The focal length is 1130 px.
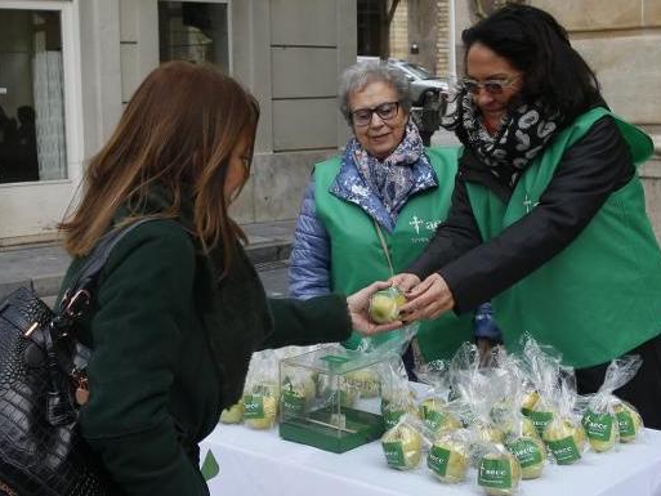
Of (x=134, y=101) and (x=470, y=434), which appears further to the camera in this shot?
(x=470, y=434)

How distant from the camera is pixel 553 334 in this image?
3.02 metres

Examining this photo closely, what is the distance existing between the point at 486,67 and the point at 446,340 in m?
0.93

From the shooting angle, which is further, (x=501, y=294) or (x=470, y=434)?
(x=501, y=294)

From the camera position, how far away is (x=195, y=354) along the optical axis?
6.50ft

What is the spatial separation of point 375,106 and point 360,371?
3.47ft

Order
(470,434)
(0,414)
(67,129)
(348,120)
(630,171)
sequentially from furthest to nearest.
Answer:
(67,129)
(348,120)
(630,171)
(470,434)
(0,414)

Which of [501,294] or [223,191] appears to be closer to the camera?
[223,191]

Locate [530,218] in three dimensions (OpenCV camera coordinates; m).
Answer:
(0.52, -0.08, 2.93)

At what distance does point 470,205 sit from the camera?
10.8ft

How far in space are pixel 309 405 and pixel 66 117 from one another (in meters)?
9.71

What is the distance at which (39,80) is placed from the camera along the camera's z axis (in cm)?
1183

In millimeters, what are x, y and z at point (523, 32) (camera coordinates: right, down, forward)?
(515, -574, 3017)

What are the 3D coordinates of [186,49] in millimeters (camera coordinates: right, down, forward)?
(-1659, -2281, 13023)

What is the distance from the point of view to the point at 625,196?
3022 mm

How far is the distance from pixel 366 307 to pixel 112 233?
1.16 m

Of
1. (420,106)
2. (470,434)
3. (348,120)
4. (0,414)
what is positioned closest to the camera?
(0,414)

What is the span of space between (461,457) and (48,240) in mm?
9627

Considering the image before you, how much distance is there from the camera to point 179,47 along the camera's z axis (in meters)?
13.0

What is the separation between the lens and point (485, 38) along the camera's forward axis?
3.04 m

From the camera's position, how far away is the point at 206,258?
1970 mm

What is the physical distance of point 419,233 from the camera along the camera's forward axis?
11.6ft

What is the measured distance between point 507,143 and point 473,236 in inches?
15.4
